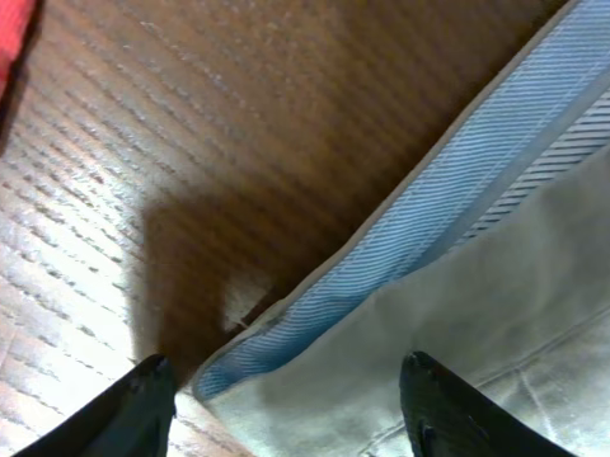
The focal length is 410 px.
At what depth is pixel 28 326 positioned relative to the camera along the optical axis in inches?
3.45

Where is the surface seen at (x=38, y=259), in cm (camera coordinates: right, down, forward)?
(-5.6, 0.7, 8.4)

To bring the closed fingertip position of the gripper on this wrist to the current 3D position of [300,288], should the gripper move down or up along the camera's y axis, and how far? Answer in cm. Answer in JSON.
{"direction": "up", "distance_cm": 2.0}

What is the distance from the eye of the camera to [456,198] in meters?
0.090

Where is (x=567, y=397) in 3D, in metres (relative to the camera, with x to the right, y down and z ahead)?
(0.067, 0.043, 0.107)

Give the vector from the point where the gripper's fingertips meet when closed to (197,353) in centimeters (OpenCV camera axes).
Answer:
(-2.1, -0.5, 0.0)

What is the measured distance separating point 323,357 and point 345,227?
30mm

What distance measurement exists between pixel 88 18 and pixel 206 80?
23 mm

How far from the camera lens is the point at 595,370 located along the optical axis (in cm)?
10.6

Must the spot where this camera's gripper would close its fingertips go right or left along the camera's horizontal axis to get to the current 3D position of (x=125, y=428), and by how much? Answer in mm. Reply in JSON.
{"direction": "left", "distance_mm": 25}

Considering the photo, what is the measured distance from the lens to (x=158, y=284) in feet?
0.294

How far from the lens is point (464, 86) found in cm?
8.8

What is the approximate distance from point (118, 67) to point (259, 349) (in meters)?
0.065

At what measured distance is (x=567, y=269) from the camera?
0.320ft

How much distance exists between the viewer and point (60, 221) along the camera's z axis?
0.083 meters

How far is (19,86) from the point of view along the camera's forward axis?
0.075 meters

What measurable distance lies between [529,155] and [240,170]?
61 mm

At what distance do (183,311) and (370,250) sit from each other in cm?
4.4

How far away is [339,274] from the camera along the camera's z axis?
89 millimetres

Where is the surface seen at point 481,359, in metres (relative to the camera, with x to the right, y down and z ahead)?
(0.042, 0.032, 0.101)

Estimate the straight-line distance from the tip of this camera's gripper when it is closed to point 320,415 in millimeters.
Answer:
14

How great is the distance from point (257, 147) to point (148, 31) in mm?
30
